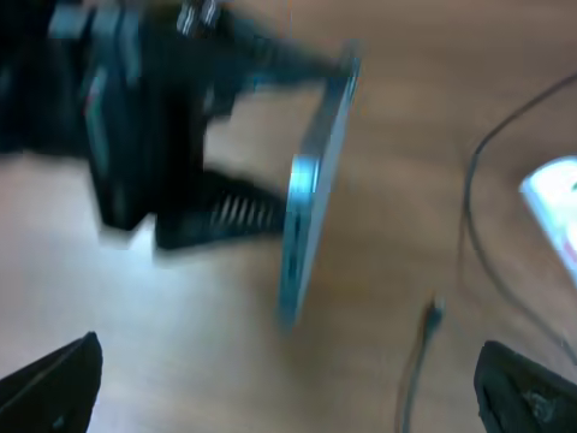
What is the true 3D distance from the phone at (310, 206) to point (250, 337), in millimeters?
It comes to 303 millimeters.
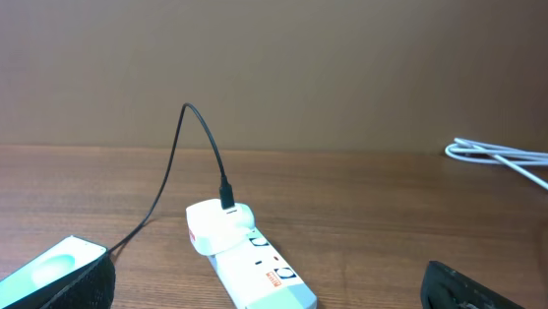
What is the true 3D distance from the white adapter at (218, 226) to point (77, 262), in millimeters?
It comes to 166 millimeters.
